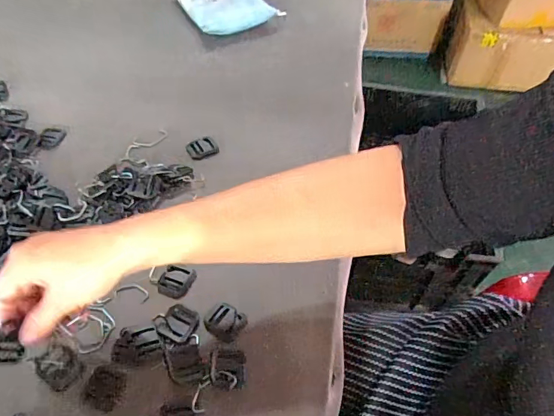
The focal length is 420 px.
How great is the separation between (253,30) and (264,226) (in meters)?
0.468

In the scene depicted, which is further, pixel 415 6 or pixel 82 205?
pixel 415 6

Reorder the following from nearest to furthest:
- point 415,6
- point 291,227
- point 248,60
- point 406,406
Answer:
point 291,227
point 406,406
point 248,60
point 415,6

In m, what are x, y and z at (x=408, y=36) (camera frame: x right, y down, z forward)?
(0.446, -0.578, 1.629)

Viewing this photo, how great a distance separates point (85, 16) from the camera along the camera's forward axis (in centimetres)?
71.7

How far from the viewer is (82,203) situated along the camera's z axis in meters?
0.461

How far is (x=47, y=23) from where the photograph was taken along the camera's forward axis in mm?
709

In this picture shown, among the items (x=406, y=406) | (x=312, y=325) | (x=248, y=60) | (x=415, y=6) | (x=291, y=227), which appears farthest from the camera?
(x=415, y=6)

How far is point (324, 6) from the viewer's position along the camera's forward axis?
0.745 m

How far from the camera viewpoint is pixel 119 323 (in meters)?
0.373

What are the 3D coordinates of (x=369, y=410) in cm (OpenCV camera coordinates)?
(10.0, 21.9, 44.2)

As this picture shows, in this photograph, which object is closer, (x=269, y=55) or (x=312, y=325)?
(x=312, y=325)

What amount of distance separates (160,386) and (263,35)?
1.806 feet

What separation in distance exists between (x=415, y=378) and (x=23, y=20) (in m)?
0.806

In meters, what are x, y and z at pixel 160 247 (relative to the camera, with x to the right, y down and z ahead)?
(-0.085, 0.029, 0.300)

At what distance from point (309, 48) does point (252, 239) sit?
1.533 ft

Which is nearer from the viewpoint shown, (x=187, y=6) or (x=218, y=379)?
(x=218, y=379)

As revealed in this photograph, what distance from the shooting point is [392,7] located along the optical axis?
5.294 ft

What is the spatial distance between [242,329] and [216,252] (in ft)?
0.326

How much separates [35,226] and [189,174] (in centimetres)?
17.5

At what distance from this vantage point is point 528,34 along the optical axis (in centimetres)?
147.4

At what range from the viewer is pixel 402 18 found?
5.306ft

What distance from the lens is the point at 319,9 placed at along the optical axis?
0.741 m
